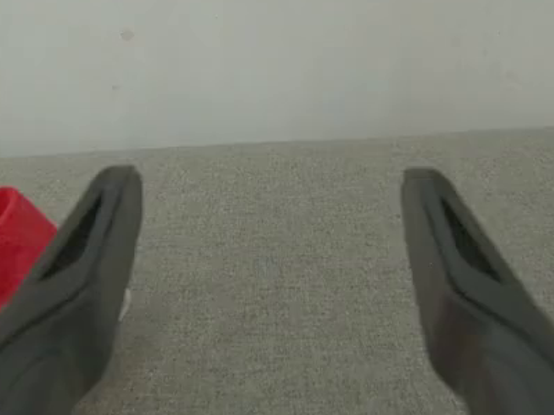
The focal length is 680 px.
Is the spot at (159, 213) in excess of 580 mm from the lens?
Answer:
No
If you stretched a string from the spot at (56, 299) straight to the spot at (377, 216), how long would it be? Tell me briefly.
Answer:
301 mm
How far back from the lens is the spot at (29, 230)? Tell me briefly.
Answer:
About 250 mm.
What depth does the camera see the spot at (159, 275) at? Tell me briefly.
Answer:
That's 335 mm.
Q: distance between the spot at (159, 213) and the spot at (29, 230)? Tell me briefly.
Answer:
It comes to 134 mm.
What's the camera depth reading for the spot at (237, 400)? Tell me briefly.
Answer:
Looks like 272 mm.
